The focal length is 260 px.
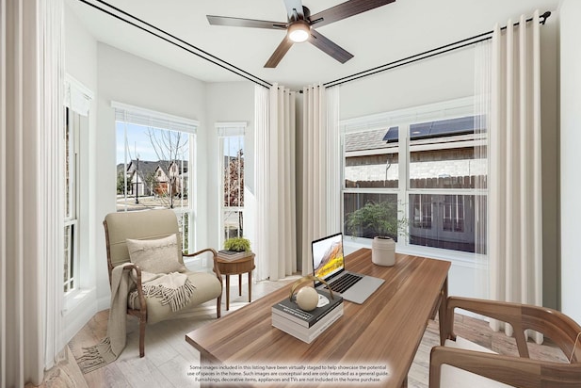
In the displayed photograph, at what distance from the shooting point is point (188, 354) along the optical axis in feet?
6.55

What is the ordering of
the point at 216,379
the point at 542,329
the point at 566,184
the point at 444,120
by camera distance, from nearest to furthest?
the point at 216,379 < the point at 542,329 < the point at 566,184 < the point at 444,120

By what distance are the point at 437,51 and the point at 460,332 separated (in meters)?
2.68

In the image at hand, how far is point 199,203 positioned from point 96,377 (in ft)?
7.37

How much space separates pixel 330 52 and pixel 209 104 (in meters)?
2.23

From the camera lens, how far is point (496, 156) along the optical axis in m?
2.25

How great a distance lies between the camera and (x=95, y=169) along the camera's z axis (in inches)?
104

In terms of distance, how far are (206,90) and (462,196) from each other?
352cm

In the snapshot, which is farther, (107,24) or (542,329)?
(107,24)

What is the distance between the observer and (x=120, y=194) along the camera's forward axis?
9.65 feet

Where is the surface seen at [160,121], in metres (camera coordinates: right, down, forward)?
(-1.62, -0.90, 3.22)

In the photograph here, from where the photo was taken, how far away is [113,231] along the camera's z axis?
235 centimetres

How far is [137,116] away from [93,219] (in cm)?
124

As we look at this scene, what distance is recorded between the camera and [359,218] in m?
2.17

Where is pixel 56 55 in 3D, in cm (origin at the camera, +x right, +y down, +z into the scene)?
(-160, -95, 175)

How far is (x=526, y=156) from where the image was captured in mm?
2163

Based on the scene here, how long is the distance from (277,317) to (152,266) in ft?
6.03

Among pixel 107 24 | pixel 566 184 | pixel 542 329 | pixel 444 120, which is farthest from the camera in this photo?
pixel 444 120

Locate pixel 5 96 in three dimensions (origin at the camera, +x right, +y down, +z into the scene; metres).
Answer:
(-1.67, -0.57, 1.50)

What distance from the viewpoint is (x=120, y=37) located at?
257 centimetres

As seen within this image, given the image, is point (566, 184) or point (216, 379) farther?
point (566, 184)

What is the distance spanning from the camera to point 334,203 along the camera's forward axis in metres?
3.47

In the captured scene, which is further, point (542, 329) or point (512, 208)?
point (512, 208)
